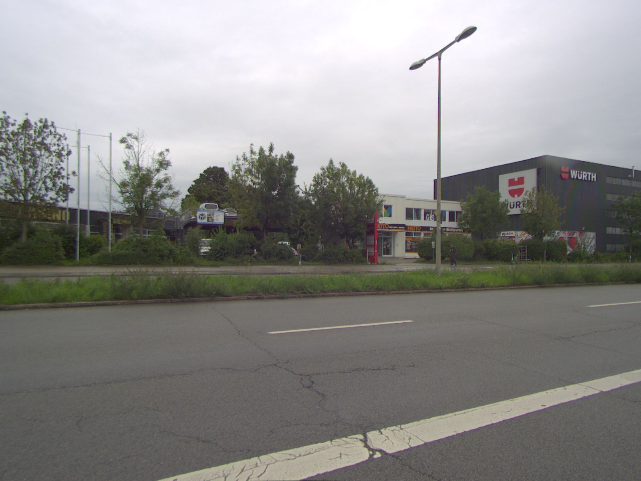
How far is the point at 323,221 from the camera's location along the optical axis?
32774 millimetres

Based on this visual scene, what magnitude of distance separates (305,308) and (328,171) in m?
25.1

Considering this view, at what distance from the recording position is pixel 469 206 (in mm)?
40281

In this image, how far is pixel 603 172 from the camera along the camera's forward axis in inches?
2182

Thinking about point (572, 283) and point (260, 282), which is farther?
point (572, 283)

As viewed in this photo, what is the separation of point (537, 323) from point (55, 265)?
79.6 feet

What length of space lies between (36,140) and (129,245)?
27.8 feet

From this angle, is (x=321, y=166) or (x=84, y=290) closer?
(x=84, y=290)

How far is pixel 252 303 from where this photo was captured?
31.8 feet

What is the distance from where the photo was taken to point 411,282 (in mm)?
12640

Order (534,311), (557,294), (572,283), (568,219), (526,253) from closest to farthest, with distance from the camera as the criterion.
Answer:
(534,311) → (557,294) → (572,283) → (526,253) → (568,219)

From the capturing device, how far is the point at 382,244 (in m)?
53.2

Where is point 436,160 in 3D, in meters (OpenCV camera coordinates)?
(4.26, -2.83, 14.85)

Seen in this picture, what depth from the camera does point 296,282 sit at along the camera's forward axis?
35.7 ft

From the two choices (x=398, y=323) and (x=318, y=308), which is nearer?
(x=398, y=323)

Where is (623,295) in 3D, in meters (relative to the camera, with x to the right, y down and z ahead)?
(10.02, 1.75, 13.57)

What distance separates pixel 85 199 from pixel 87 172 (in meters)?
1.91

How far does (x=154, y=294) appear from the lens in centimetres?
908

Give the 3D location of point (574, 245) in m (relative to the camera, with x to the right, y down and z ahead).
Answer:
(29.94, 0.58, 48.01)

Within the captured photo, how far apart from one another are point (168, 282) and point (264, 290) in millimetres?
2445

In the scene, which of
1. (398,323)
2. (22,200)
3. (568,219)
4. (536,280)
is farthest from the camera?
(568,219)

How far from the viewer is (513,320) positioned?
331 inches

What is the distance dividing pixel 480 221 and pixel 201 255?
90.2 feet
